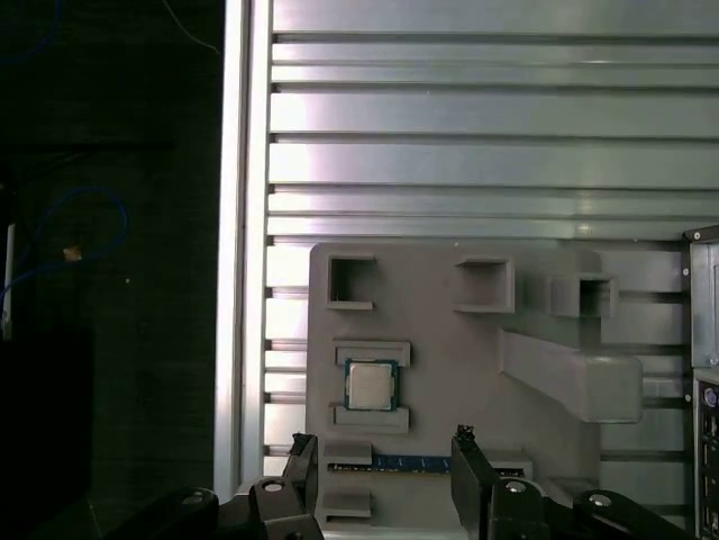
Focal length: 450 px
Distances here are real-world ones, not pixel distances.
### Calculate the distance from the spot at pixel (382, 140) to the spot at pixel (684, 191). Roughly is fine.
They're about 24 centimetres apart.

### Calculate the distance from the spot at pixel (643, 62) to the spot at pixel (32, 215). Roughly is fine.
They're about 142 centimetres apart.

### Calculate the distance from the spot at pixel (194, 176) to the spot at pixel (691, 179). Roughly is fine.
They're about 114 centimetres apart.

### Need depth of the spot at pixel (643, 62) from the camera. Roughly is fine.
Looks like 34 centimetres.

